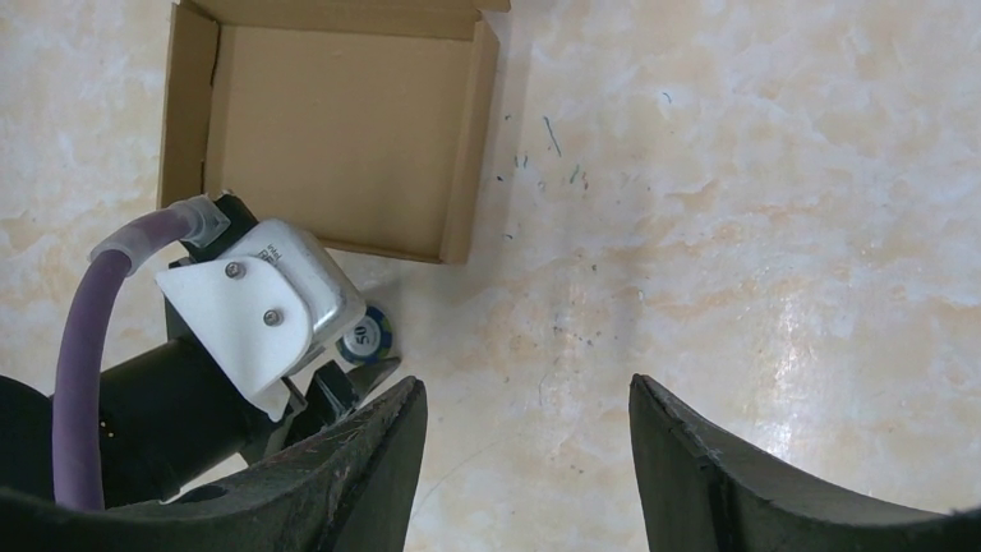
The answer for where the blue poker chip is vertically in the image relative to the box at pixel (328, 95) is down.
Horizontal centring requires the box at pixel (328, 95) to move toward the right.
As viewed by the camera, the gripper fingers sit, relative to the blue poker chip, on the right.
